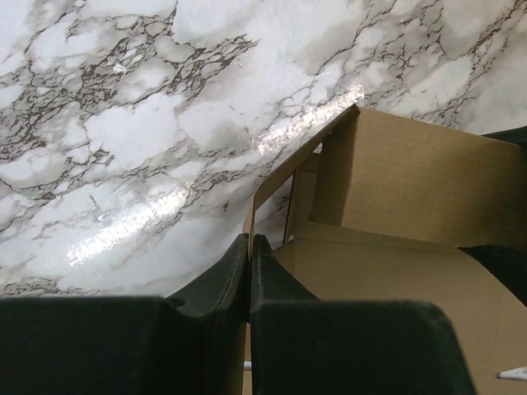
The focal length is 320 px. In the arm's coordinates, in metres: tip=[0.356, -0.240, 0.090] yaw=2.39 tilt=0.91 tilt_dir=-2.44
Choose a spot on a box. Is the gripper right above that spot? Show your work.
Box: pixel (398, 192)
Going straight down, the gripper lands at: (242, 232)
Offset right in the picture ≈ 0.060 m
Offset up in the picture ≈ 0.022 m
Picture right, in the arm's axes = (cos(yaw), sin(yaw)) = (cos(2.39), sin(2.39)) = (-0.731, 0.683)
Picture up, in the arm's axes = (-sin(yaw), cos(yaw)) = (-0.683, -0.731)
Move = offset right × picture right + offset up × picture up = 0.060 × (-0.731, 0.683) + 0.022 × (-0.683, -0.731) = (-0.059, 0.025) m
New position = tip + move = (0.356, -0.240) + (-0.059, 0.025) = (0.297, -0.215) m
Length of the move = √((-0.059)² + 0.025²) = 0.064 m
Lined up (within 0.02 m)? 0.064 ≥ 0.02, so no
